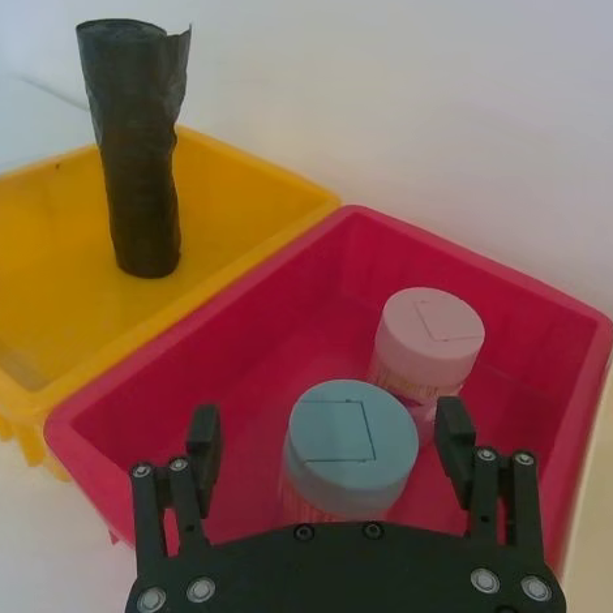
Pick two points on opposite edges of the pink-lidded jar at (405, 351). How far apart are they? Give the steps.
Physical size ~ 4.7 cm
Edge pixels: (376, 334), (460, 384)
Apparent size = sqrt((460 - 376)**2 + (384 - 334)**2) = 98 px
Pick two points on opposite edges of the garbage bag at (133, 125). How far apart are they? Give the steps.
Physical size ~ 16.2 cm
Edge pixels: (133, 20), (133, 274)
Apparent size = 274 - 20 = 254 px
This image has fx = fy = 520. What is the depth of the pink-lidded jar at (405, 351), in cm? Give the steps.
Depth = focal length * physical size / apparent size = 520 * 4.7 / 98 = 24.9 cm
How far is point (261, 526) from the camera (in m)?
0.245
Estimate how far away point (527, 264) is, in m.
0.387
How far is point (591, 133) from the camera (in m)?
0.321
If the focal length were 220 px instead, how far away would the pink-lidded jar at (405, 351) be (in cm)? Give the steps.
Depth = focal length * physical size / apparent size = 220 * 4.7 / 98 = 10.6 cm
